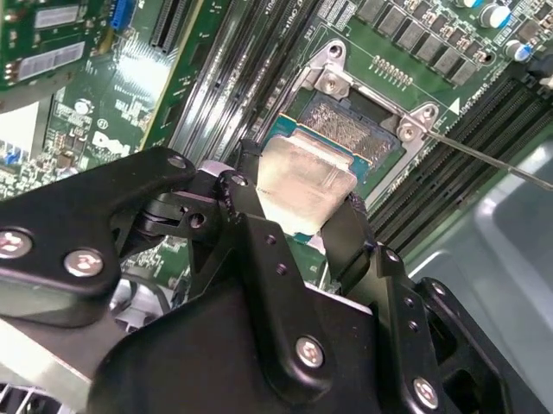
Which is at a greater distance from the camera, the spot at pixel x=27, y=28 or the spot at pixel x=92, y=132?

Between the spot at pixel x=27, y=28 and the spot at pixel x=92, y=132, the greater distance from the camera belongs to the spot at pixel x=92, y=132.

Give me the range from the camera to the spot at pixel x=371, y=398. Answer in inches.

The depth of the spot at pixel x=371, y=398 is 2.7 in.

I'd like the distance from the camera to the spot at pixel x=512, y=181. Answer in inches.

The spot at pixel x=512, y=181 sits 7.3 in from the camera.

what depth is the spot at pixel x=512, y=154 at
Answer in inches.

Judging by eye, the spot at pixel x=512, y=154 is 7.0 in from the camera.

